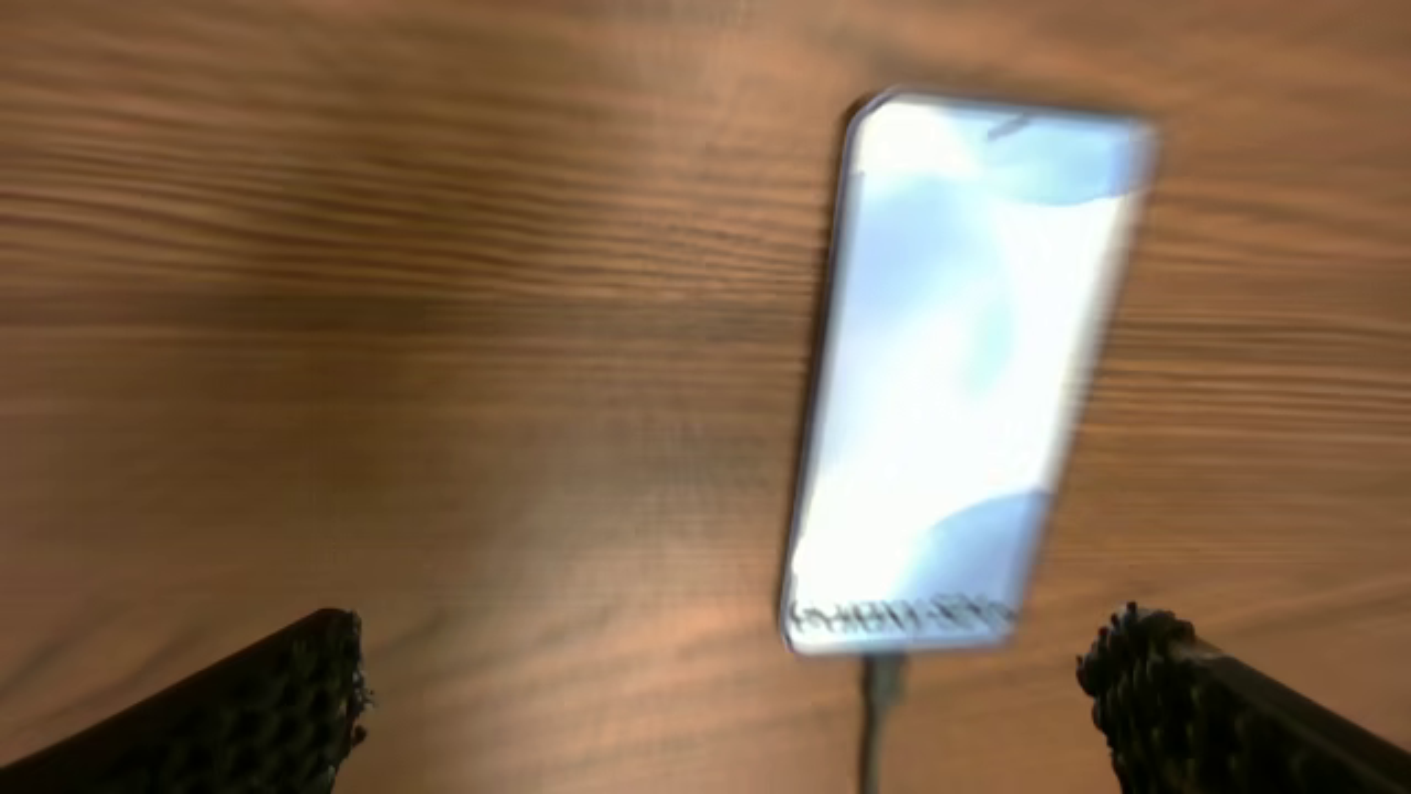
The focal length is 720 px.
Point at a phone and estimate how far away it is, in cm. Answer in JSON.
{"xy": [993, 188], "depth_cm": 17.2}
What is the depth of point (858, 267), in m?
0.176
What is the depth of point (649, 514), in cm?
20.1
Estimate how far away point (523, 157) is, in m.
0.163
